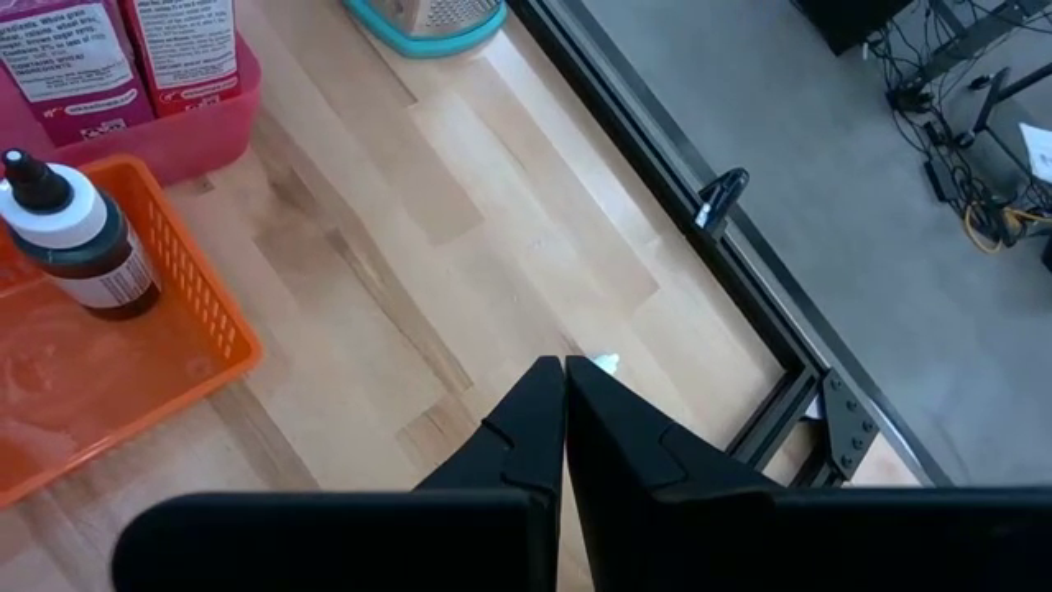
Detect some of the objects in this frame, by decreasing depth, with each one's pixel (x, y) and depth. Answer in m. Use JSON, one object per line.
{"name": "black clamp", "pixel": [717, 198], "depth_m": 0.413}
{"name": "teal-rimmed container", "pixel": [410, 45], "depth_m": 0.375}
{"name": "pink plastic bin", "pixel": [175, 148], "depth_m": 0.267}
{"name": "orange plastic basket", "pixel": [76, 385], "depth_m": 0.247}
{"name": "red box", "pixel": [186, 48], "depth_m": 0.226}
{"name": "purple box", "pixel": [73, 63], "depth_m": 0.199}
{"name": "brown dropper bottle", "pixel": [73, 231], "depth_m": 0.186}

